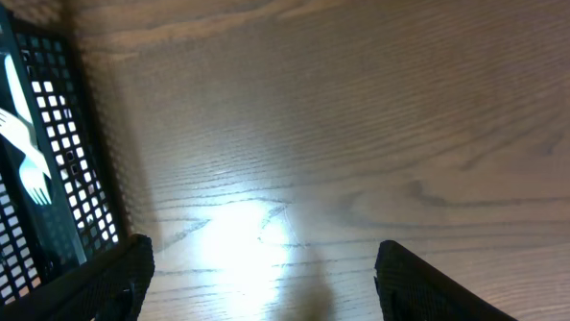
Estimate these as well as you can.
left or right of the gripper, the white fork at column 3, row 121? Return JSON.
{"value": "left"}
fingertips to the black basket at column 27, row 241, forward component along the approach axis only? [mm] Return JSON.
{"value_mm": 188}
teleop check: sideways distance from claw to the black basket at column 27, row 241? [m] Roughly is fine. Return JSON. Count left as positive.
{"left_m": 0.26}
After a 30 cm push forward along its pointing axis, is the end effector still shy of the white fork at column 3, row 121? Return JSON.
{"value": false}
